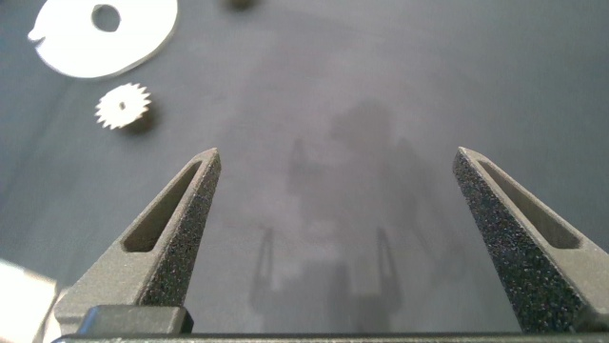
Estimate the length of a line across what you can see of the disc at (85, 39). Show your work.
Actual span ~ 15.4 cm
Opposite edges: (28, 39), (166, 39)
Span in the image = 166 - 28 = 138 px
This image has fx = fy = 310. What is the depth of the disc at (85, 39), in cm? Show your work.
Depth = focal length * actual span / span in the image = 310 * 15.4 / 138 = 34.6 cm
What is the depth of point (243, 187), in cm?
29.1
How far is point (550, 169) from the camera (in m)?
0.29
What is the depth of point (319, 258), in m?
0.27
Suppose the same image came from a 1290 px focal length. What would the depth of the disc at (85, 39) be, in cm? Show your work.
Depth = focal length * actual span / span in the image = 1290 * 15.4 / 138 = 144.0 cm
